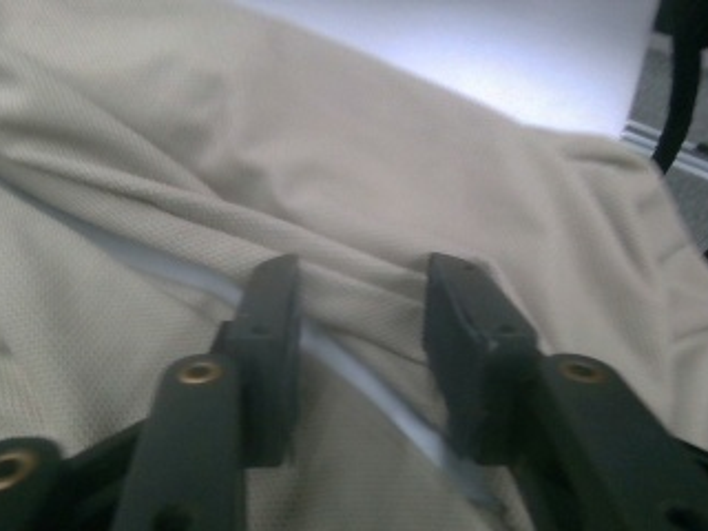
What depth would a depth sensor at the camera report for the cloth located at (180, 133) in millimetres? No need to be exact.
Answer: Close to 127mm.
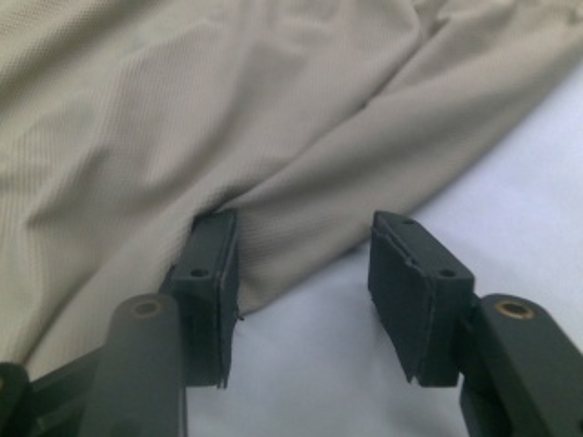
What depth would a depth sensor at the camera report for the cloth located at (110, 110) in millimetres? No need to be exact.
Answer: Close to 120mm.
